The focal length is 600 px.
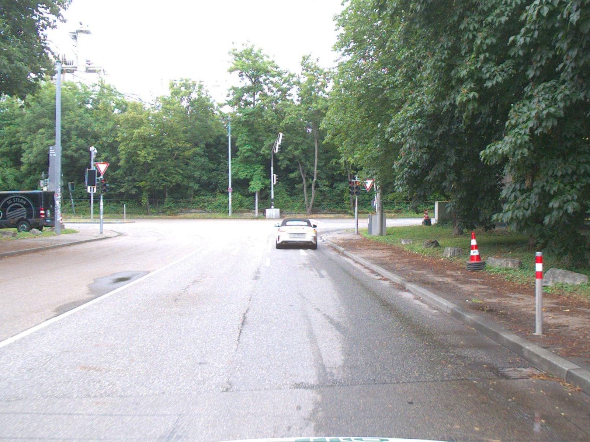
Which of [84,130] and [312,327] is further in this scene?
[84,130]

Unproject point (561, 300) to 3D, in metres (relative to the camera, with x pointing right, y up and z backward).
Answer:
(4.47, -1.28, -9.88)

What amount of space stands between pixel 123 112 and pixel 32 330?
60.6 m

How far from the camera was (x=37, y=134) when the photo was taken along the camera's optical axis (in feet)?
202

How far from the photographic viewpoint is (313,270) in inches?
658

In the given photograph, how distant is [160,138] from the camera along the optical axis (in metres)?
62.2

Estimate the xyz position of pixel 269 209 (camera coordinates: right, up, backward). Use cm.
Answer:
(-265, 116, -6079)

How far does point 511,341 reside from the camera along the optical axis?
714cm

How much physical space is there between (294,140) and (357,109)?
34.8 metres

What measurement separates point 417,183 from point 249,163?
4475cm

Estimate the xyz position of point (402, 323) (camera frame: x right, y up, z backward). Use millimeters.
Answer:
(1574, -1436, -8703)

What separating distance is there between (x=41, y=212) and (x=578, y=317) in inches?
1242

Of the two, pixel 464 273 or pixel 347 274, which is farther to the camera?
pixel 347 274

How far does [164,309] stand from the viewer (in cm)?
985

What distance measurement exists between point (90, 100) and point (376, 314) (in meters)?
62.5

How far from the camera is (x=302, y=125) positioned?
63.4 meters

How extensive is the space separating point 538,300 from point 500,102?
18.0 feet

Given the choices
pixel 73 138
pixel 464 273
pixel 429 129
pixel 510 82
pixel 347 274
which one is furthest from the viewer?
pixel 73 138

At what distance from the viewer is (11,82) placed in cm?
2190

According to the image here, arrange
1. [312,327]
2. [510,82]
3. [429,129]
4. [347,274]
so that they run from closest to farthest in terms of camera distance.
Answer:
[312,327] → [510,82] → [347,274] → [429,129]

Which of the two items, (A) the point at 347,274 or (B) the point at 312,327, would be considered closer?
(B) the point at 312,327

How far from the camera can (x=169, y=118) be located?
2230 inches

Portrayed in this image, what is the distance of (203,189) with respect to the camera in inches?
2584
